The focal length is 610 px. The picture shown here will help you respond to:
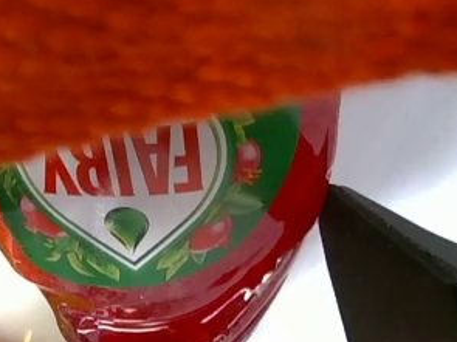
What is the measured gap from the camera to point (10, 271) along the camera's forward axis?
0.660 ft

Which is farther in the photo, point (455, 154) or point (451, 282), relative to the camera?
point (455, 154)

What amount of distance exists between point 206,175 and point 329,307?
4.92 inches

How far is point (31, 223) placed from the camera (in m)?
0.117

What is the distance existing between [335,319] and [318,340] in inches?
0.48

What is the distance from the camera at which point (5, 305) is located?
0.692ft

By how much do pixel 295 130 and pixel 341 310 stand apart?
0.155ft

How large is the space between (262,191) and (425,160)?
3.46 inches

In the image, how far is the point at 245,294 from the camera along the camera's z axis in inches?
5.37

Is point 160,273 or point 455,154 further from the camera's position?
point 455,154

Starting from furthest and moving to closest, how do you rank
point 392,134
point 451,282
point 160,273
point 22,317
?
point 22,317 > point 392,134 > point 160,273 > point 451,282

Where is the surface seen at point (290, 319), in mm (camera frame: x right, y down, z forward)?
(21, 52, 224)

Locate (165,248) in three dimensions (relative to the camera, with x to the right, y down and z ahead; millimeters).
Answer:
(-13, 15, 121)

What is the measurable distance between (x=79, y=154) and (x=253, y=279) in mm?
50

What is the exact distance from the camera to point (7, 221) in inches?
4.67

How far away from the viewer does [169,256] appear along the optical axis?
0.123 meters

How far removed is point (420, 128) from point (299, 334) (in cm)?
9.0

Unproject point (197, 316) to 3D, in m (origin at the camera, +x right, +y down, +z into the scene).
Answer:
(-0.007, 0.032, 0.136)

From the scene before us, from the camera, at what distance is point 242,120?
4.24 inches

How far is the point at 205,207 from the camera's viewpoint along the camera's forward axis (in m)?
0.117

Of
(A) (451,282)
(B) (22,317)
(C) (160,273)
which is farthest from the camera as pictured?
(B) (22,317)

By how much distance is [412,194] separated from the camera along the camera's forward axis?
19.6 cm

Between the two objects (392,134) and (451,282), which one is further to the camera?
(392,134)
